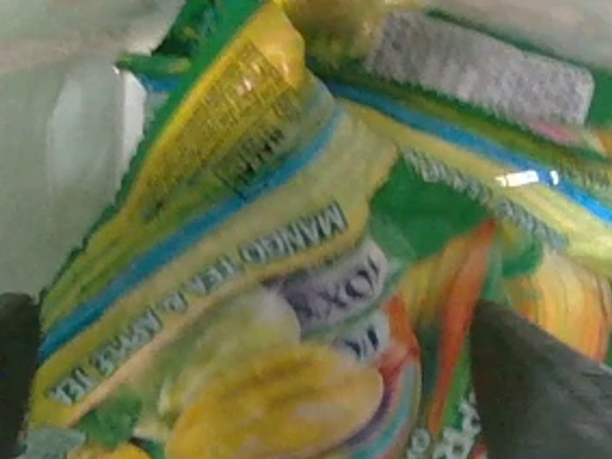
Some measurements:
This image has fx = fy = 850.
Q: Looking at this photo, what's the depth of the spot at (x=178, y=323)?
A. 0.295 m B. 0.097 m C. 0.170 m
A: C.
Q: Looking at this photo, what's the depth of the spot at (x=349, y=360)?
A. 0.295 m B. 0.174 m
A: B.
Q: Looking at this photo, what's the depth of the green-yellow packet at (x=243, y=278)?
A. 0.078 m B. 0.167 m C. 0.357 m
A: B.
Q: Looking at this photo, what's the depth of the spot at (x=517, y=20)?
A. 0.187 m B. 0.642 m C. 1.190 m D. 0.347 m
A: A.
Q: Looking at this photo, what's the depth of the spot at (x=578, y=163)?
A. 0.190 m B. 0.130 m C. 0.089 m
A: A.
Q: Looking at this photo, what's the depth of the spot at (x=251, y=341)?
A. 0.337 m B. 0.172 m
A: B.
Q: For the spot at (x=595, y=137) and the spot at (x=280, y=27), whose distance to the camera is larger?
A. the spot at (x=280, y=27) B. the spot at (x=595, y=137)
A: B.
